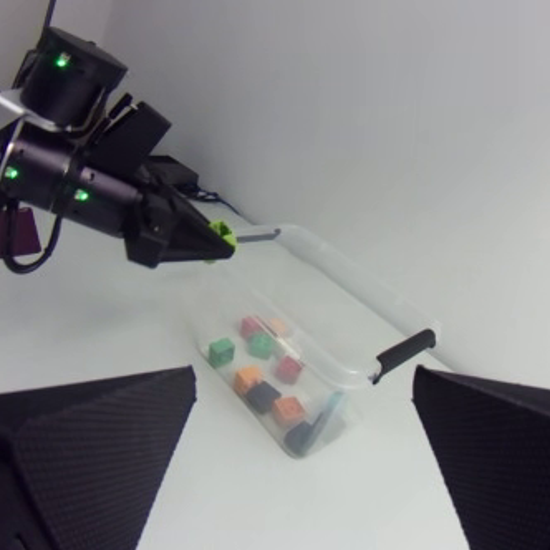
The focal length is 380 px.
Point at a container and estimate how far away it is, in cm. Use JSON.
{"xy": [294, 295], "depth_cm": 57.7}
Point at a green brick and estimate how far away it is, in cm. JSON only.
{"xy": [222, 348], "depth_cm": 46.9}
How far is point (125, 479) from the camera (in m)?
0.063
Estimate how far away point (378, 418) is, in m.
0.509
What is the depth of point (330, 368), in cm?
30.9
